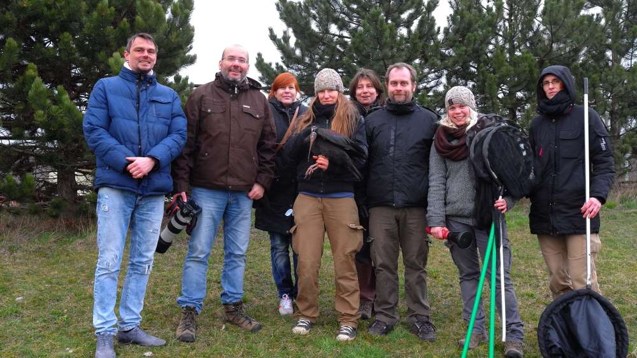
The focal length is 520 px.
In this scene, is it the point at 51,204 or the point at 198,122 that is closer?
the point at 198,122

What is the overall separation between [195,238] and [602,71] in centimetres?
1023

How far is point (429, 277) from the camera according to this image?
6.02m

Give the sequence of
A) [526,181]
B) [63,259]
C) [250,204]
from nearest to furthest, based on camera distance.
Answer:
[526,181]
[250,204]
[63,259]

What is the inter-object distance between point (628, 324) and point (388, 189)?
2304 mm

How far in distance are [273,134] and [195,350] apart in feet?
5.70

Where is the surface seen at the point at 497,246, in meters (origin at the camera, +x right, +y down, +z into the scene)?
(1.18, 0.45, 3.42)

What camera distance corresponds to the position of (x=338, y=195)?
155 inches

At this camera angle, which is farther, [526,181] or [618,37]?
[618,37]

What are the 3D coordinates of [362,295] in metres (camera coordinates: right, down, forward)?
(0.38, 1.02, 4.55)

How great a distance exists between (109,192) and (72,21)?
4787 millimetres

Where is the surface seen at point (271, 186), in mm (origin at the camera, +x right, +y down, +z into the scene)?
(-404, 63, 4492)

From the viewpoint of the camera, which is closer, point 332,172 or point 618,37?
point 332,172

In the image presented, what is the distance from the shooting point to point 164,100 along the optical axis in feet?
12.1

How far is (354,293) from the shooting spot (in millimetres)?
3961

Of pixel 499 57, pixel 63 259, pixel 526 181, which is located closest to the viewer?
pixel 526 181

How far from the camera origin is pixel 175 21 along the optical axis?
7.75 m

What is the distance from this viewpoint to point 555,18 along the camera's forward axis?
1034cm

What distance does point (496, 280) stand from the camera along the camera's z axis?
356 cm

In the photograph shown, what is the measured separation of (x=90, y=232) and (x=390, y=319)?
5493 mm

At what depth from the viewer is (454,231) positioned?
362 cm

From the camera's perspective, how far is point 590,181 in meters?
3.54

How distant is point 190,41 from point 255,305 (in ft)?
15.9
